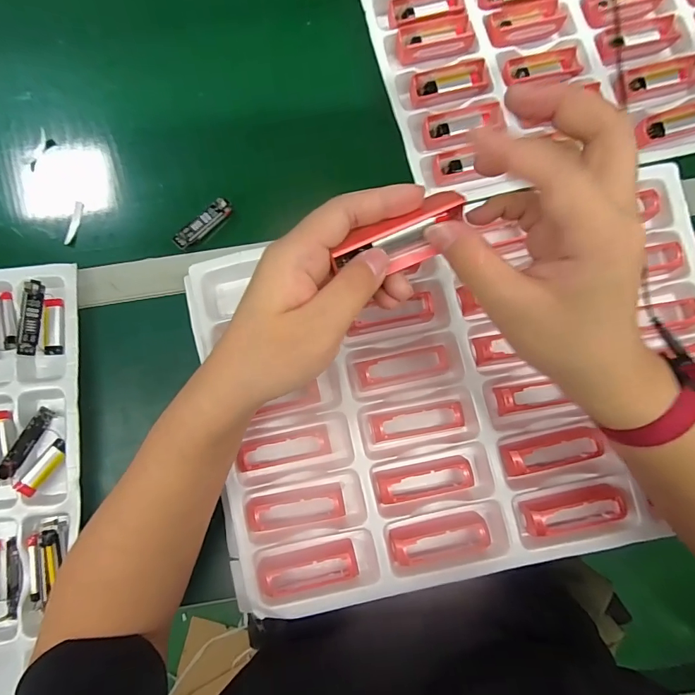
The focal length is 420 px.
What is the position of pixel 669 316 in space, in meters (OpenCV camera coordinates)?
(0.303, -0.027, 0.424)

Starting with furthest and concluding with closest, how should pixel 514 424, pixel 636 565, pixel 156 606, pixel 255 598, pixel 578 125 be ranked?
pixel 636 565 → pixel 514 424 → pixel 255 598 → pixel 156 606 → pixel 578 125

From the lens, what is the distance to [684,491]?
270 millimetres

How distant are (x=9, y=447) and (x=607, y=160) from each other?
1.601 ft

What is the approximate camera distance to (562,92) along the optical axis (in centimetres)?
20.9

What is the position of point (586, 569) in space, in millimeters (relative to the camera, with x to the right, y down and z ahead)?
(282, 267, 504)

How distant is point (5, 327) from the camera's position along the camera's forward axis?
0.384m

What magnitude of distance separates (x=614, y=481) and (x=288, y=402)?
291 millimetres

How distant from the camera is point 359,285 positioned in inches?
8.94

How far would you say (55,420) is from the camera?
1.237ft

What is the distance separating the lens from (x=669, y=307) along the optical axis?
42.3 cm

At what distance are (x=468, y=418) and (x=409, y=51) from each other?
0.406m

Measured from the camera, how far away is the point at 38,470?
353 millimetres

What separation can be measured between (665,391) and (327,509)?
0.240 meters

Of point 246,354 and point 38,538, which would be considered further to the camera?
point 38,538

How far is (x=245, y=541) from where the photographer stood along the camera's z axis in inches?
12.94

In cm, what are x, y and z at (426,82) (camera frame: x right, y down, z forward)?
(8.1, -28.0, 47.2)

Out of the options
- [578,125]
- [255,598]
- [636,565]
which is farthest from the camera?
[636,565]

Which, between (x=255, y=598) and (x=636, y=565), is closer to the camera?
(x=255, y=598)

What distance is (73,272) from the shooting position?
39.0 cm

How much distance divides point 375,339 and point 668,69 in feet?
1.453

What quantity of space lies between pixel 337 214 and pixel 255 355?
0.285 ft

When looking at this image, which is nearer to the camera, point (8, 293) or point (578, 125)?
point (578, 125)
